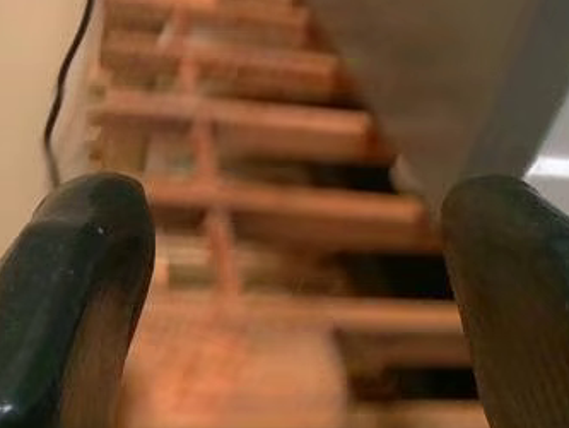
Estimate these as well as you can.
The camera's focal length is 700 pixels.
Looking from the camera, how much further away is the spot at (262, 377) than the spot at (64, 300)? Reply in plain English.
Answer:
Something like 78 millimeters.
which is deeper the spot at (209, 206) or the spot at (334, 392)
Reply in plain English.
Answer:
That would be the spot at (209, 206).
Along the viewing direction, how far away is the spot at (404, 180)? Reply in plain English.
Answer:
Roughly 213 millimeters from the viewpoint.
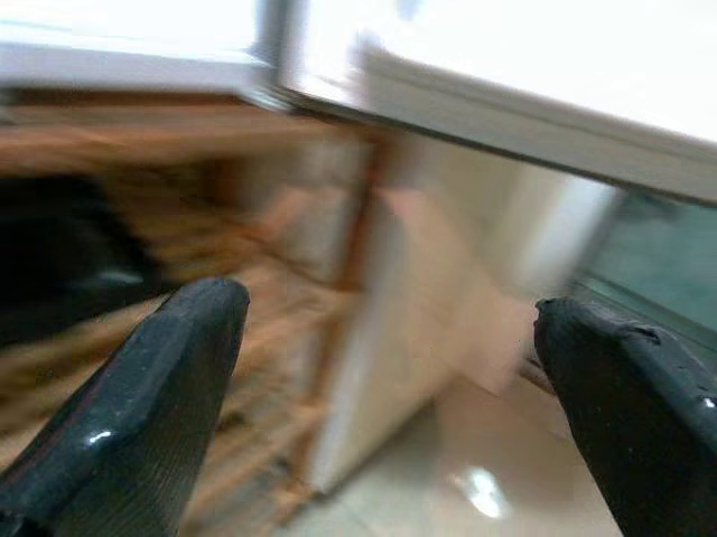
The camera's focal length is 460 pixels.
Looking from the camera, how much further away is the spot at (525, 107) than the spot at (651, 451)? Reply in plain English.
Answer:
Something like 192 millimeters.
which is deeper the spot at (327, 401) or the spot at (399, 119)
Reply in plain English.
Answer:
That would be the spot at (327, 401).
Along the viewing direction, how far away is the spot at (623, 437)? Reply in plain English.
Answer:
Roughly 73 millimeters from the viewpoint.
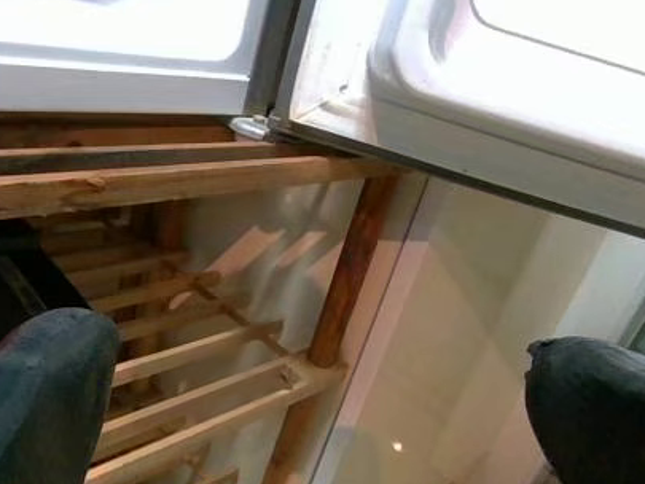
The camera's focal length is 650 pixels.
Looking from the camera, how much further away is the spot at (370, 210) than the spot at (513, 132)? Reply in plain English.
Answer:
Something like 177 millimeters.
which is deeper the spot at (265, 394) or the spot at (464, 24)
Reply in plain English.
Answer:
That would be the spot at (265, 394).
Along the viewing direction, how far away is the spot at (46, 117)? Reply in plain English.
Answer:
Roughly 306 millimeters from the viewpoint.
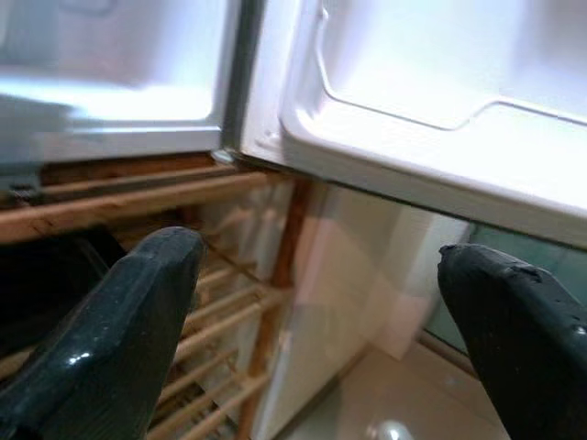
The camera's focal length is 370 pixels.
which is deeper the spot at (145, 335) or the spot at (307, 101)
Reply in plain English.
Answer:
That would be the spot at (307, 101).
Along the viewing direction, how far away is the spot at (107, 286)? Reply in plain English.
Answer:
Roughly 66 millimeters from the viewpoint.
